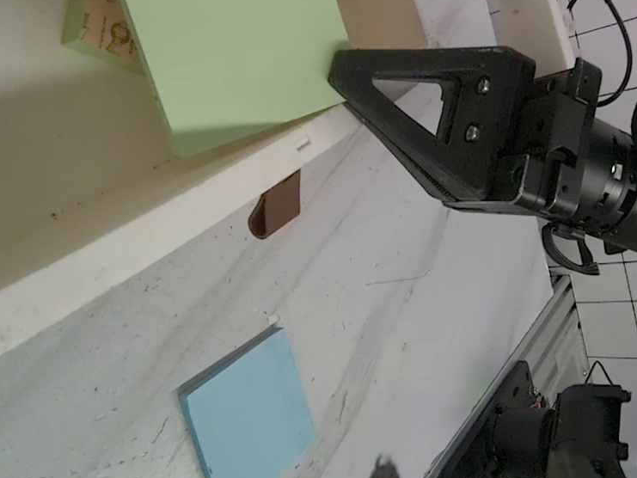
Distance of the point at (76, 290) from the lens?
[A] 0.09m
[B] 0.18m
[C] 0.27m
[D] 0.13m
B
depth of the point at (133, 415)
[A] 1.26m
[B] 0.53m
[C] 0.35m
[D] 0.82m
C
Which of the point at (82, 9) or the point at (401, 455) is the shorter distance from the camera?
[A] the point at (82, 9)
[B] the point at (401, 455)
A
Quick one: depth of the point at (206, 162)?
[A] 0.24m
[B] 0.13m
A
What is the distance between the camera and the point at (618, 136)?
[A] 0.11m
[B] 0.23m
B
Camera-to-point at (500, 317) range?
[A] 0.66m
[B] 0.40m
[C] 0.24m
[D] 1.09m
A
